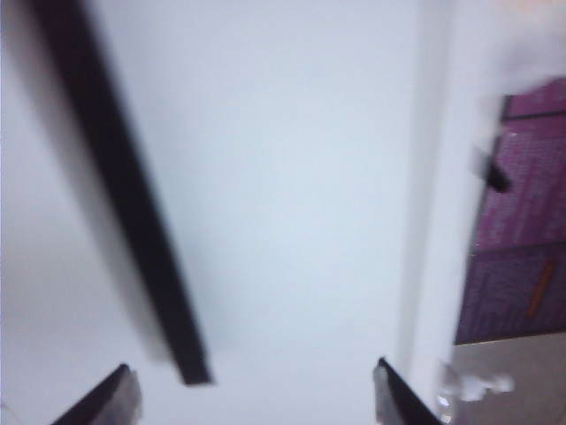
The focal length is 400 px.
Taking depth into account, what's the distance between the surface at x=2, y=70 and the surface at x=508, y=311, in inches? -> Roughly 57.9 inches.
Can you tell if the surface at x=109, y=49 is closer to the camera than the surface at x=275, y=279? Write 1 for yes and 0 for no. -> 1
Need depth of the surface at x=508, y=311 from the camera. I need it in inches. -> Roughly 51.2 inches.
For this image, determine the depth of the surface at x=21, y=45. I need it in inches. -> Roughly 4.1 inches.
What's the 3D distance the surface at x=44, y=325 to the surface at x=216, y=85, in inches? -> Roughly 4.8 inches.
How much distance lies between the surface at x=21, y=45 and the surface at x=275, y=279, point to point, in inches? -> Roughly 4.3 inches.
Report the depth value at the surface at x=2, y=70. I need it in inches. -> Roughly 4.2 inches.
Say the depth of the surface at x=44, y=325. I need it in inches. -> Roughly 6.4 inches.
